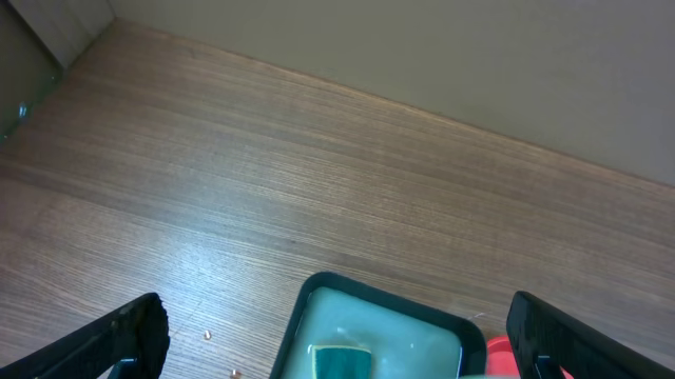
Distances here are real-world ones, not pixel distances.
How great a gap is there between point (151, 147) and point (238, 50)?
0.193 m

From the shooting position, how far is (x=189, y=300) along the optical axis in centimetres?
35.6

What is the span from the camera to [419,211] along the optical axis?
422 millimetres

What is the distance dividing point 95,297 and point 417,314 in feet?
1.098

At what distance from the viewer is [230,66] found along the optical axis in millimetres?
497

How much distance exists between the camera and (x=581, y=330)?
0.071 meters

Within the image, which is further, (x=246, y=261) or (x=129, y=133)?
(x=129, y=133)

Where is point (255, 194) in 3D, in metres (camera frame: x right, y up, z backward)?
(-0.100, -0.005, -0.414)

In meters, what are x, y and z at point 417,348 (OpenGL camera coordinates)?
(0.081, -0.164, -0.351)

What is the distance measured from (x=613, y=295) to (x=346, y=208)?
32.8 centimetres

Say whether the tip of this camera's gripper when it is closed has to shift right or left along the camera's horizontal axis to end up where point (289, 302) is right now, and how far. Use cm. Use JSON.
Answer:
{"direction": "left", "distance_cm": 5.1}

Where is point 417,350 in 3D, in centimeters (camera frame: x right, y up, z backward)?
(8.1, -16.4, -35.0)

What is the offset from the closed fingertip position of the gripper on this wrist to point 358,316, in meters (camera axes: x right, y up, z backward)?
(0.022, -0.099, -0.264)

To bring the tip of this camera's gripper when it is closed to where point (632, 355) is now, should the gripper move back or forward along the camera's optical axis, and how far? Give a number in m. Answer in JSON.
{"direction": "back", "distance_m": 0.033}

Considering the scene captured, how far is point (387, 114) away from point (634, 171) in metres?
0.352

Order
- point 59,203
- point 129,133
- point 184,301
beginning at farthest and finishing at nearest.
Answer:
point 129,133 > point 59,203 > point 184,301

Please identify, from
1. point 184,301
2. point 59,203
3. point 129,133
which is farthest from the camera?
point 129,133

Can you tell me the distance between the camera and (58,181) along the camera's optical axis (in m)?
0.400

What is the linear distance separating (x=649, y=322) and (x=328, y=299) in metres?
0.366

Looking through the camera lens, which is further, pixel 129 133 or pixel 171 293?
pixel 129 133

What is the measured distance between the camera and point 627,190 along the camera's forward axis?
0.460 meters

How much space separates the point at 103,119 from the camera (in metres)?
0.442

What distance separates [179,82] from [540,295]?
53.6cm

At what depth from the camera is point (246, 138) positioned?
44.7 cm

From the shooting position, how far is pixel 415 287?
1.249ft

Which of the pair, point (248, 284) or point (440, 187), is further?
point (440, 187)

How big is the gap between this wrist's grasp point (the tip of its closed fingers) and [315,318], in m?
0.279
